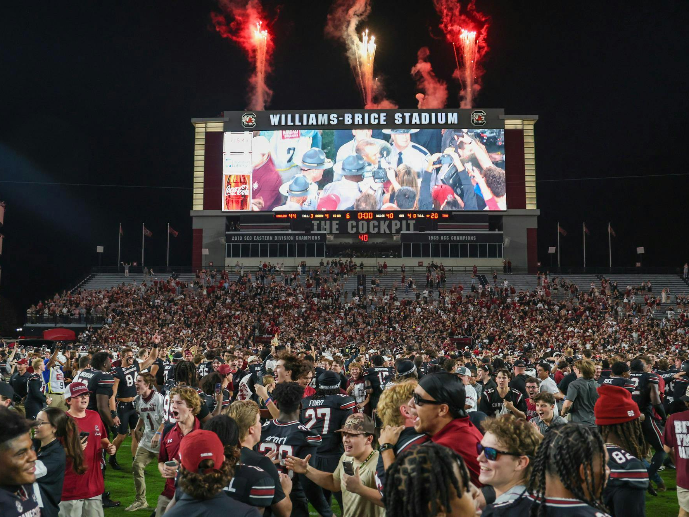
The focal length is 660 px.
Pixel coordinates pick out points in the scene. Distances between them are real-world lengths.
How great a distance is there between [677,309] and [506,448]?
4417 cm

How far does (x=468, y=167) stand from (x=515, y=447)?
163 feet

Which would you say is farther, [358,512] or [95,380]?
[95,380]

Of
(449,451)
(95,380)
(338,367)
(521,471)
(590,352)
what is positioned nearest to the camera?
(449,451)

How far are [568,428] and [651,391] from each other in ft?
25.2

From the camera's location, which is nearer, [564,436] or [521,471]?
[564,436]

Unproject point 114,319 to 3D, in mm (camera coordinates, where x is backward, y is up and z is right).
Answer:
(-42530, -3892, -14704)

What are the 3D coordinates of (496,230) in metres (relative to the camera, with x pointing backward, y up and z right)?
(-52.69, 2.22, 12.19)

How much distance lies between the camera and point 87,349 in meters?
31.0

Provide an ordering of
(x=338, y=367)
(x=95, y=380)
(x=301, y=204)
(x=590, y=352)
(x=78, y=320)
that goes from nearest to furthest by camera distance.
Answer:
(x=95, y=380) < (x=338, y=367) < (x=590, y=352) < (x=78, y=320) < (x=301, y=204)

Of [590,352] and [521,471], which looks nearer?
[521,471]

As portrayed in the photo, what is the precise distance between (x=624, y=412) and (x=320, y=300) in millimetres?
38477

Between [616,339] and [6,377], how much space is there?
29.7m

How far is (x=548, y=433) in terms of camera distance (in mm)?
2922

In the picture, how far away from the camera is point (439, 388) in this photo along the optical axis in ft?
12.6

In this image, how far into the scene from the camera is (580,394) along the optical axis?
9141 mm

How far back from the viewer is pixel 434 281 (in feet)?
157

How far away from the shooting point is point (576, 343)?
32260 mm

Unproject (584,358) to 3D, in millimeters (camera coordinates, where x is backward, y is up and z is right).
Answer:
(-11021, -1687, 4057)

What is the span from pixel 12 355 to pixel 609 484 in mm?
15289

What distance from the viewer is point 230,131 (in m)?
53.2

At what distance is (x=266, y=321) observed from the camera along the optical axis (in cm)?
4050

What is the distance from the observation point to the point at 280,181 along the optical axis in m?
51.5
